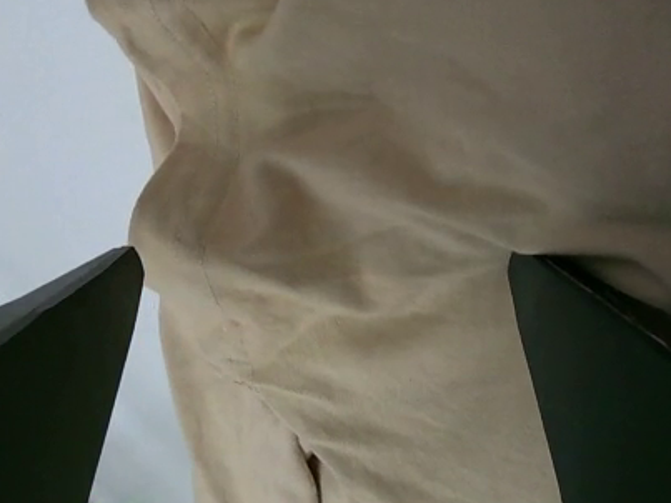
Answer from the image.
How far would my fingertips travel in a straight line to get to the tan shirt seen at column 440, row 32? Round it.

Close to 0.06 m.

